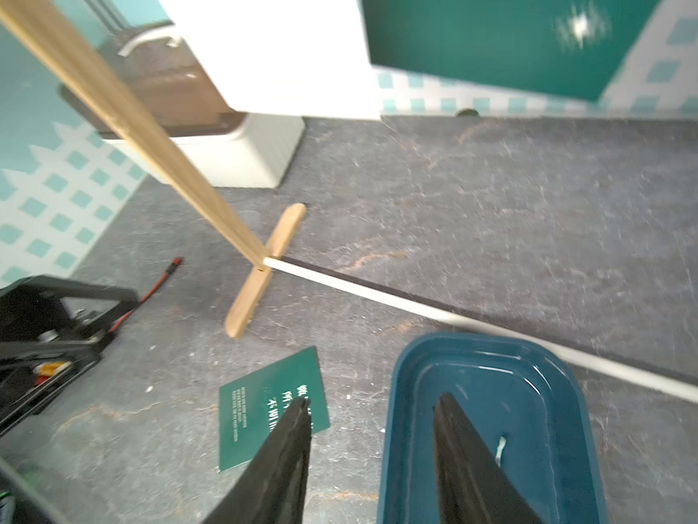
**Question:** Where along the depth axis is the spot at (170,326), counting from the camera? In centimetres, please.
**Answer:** The spot at (170,326) sits about 49.4 centimetres away.

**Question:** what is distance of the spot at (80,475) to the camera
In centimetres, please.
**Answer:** 42.1 centimetres.

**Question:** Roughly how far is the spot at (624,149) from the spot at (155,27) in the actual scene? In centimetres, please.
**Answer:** roughly 77.9 centimetres

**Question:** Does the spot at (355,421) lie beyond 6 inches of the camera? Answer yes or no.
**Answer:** yes

